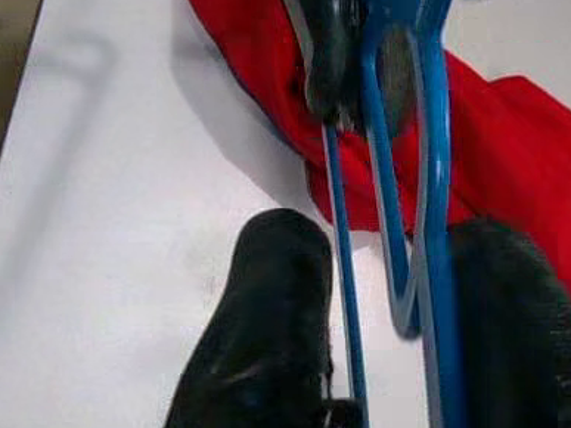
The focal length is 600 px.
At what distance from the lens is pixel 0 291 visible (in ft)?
0.738

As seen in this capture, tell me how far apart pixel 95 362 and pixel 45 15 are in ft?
0.494

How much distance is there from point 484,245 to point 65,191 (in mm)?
208

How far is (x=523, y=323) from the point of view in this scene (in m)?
0.065

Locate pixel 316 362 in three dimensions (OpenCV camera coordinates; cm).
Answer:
(0.3, 1.7, 6.7)

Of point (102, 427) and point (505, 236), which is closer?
point (505, 236)

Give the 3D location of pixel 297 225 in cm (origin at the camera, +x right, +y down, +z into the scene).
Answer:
(0.2, 0.2, 8.9)

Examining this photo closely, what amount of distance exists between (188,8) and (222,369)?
27.9cm

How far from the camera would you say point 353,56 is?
13.2 centimetres

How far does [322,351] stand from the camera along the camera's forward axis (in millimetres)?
70

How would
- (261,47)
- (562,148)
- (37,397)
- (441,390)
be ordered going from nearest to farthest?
(441,390), (37,397), (261,47), (562,148)

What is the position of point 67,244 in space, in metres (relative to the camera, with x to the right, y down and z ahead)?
(-0.085, 0.012, 0.243)

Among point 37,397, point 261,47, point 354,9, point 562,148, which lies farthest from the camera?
point 562,148

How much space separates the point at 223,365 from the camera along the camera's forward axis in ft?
0.217

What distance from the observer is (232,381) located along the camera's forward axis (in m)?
0.064

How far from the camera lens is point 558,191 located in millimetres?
359

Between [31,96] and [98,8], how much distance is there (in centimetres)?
5.8

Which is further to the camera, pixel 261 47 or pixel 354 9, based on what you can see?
pixel 261 47

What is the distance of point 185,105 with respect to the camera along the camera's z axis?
292 millimetres

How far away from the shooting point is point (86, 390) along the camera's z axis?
22.9cm

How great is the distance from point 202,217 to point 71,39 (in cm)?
9.7

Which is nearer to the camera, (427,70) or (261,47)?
(427,70)

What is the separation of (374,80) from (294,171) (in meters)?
0.183
